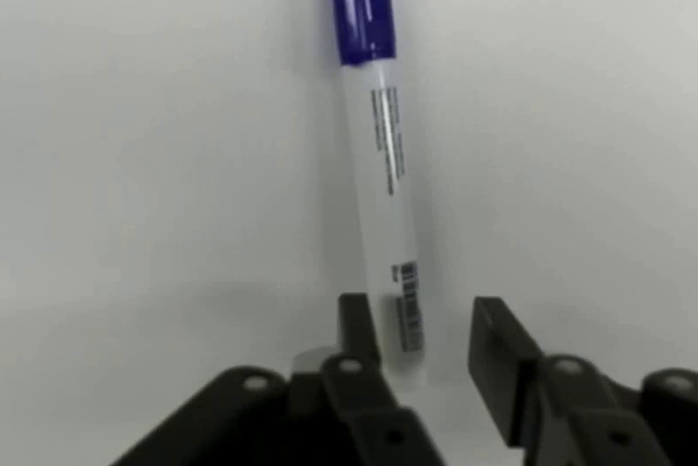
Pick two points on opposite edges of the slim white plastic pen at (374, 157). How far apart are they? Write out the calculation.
Physical span ≈ 1.4 cm
Endpoints: (352, 160), (403, 154)
Span in pixels = √((403 - 352)² + (160 - 154)²) = 51 px
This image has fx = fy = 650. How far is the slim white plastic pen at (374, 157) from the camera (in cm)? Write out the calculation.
Distance = focal length · physical span / span in pixels = 650 · 1.4 / 51 = 17.8 cm
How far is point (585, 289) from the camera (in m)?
0.20
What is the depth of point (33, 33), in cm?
17.8
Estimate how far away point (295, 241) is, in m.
0.20
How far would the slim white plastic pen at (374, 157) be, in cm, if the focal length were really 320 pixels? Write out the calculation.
Distance = focal length · physical span / span in pixels = 320 · 1.4 / 51 = 8.8 cm
